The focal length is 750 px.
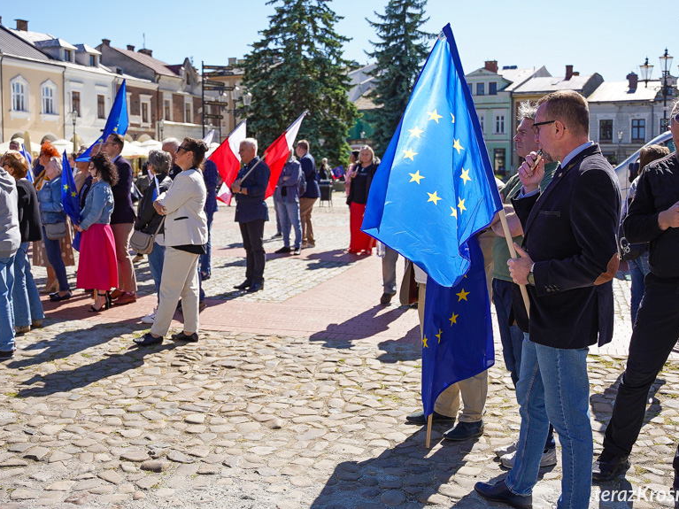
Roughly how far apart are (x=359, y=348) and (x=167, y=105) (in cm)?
5752

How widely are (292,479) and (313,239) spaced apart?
1252cm

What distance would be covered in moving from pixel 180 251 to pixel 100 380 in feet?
5.26

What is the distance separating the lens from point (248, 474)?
4.34m

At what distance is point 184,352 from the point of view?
722cm

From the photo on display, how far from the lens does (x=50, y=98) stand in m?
48.5

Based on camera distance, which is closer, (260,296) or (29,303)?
(29,303)

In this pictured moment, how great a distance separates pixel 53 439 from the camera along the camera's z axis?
491 cm

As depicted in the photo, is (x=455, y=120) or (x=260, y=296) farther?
(x=260, y=296)

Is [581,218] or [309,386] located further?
[309,386]

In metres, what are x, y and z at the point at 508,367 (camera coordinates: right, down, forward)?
(1.09, 0.73, 4.82)

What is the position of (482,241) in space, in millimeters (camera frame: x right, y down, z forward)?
(1001, -93, 5211)

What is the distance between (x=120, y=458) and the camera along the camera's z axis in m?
4.58

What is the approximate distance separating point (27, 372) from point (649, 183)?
5248 millimetres

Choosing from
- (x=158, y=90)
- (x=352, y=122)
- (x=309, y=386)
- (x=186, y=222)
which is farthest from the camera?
(x=158, y=90)

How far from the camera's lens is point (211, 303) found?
9.79 meters

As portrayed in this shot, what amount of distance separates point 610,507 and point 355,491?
1.34 metres

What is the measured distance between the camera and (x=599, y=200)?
3203 millimetres

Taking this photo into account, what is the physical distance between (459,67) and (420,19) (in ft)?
154

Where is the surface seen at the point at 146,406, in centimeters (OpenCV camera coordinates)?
(-145, 114, 560)

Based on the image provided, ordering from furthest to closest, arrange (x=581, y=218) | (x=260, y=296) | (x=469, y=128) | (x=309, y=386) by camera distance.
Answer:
(x=260, y=296) → (x=309, y=386) → (x=469, y=128) → (x=581, y=218)

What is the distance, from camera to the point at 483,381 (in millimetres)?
4977

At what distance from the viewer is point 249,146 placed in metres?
11.1
